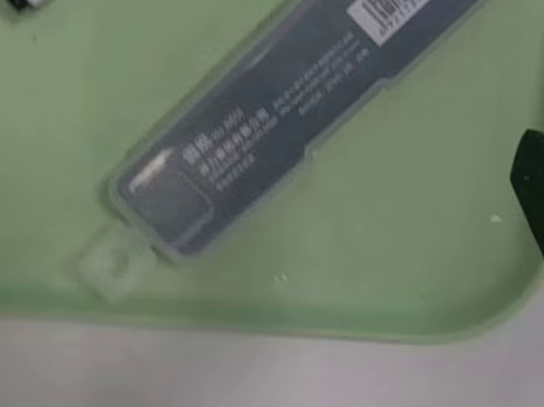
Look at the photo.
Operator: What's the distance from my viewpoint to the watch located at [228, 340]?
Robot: Can't see any watch.
